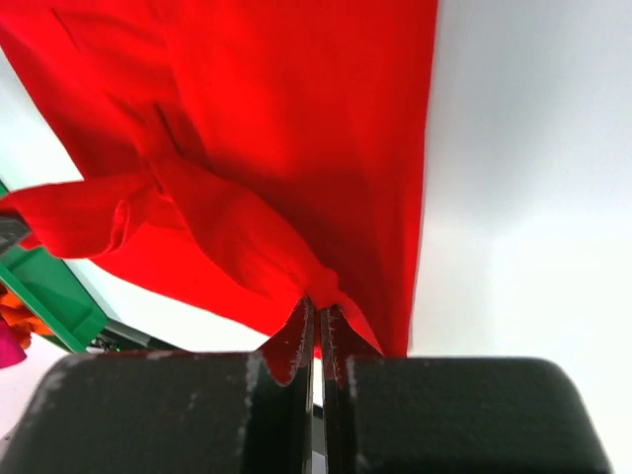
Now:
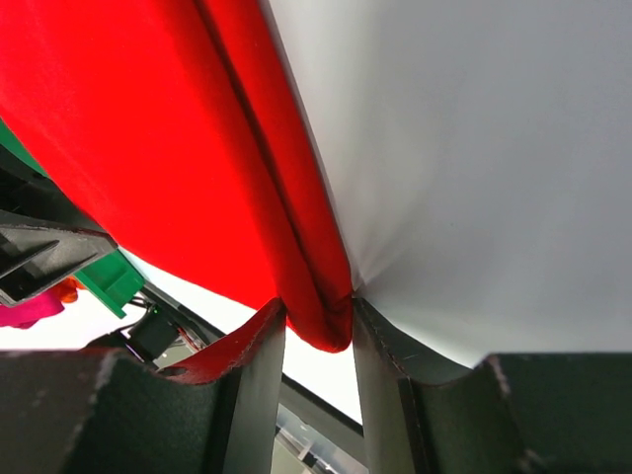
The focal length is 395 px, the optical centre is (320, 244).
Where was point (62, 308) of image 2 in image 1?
[25, 356]
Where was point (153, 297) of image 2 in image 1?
[116, 335]
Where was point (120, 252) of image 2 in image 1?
[87, 291]
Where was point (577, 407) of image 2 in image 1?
on the gripper
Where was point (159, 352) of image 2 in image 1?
hidden
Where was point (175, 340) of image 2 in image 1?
hidden
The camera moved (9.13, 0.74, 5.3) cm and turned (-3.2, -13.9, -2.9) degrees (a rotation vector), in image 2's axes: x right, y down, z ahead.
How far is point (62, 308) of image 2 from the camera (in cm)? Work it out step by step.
Match in image 1: (25, 356)
Lens distortion: small
With the camera's turn undone = (25, 356) rotated by (3.2, 13.9, 2.9) degrees = (152, 309)
Parallax in x = 152 - 62 = 90 px
Pixels from centre = 152 - 320 = -168 px
Depth = (focal length * move right - pixels from centre * move ahead) / parallax = (395 * 9.13 - (-168) * 5.3) / 90 = (3606.35 - (-890.4)) / 90 = 4496.75 / 90 = 50.0 cm
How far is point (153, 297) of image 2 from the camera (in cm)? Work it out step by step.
Match in image 1: (116, 335)
Lens distortion: small
With the camera's turn undone = (116, 335) rotated by (3.2, 13.9, 2.9) degrees = (224, 298)
Parallax in x = 224 - 153 = 71 px
Pixels from centre = 224 - 320 = -96 px
Depth = (focal length * move right - pixels from centre * move ahead) / parallax = (395 * 9.13 - (-96) * 5.3) / 71 = (3606.35 - (-508.8)) / 71 = 4115.15 / 71 = 58.0 cm
